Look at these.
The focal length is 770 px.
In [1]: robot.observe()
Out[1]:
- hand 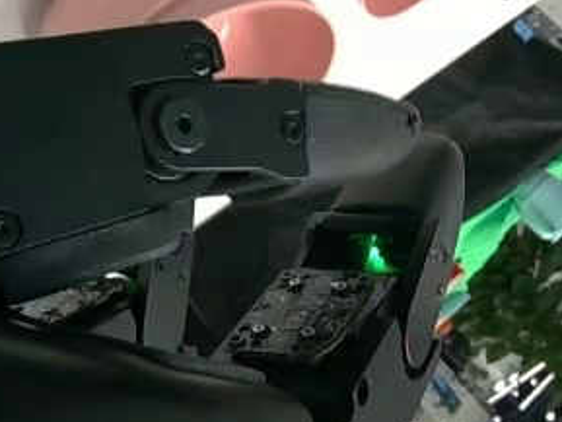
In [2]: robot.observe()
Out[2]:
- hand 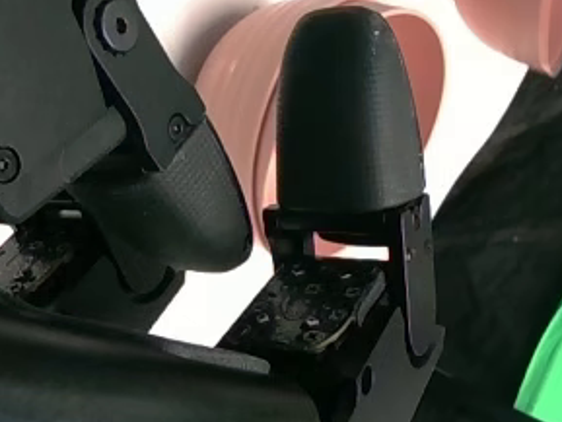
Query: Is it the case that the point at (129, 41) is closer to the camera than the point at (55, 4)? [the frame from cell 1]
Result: yes
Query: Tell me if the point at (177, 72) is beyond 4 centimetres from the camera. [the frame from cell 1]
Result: yes
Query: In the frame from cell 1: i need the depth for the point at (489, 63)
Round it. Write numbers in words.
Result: one hundred five centimetres
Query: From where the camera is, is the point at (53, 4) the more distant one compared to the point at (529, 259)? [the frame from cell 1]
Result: no
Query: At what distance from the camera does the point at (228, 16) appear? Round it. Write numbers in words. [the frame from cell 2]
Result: thirty-four centimetres
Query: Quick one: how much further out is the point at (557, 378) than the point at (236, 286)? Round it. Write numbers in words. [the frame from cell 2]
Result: forty-eight centimetres
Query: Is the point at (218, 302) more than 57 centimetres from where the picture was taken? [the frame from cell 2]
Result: no
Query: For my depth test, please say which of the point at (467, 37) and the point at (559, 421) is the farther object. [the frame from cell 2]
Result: the point at (559, 421)
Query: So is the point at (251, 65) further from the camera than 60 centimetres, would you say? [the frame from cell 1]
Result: no
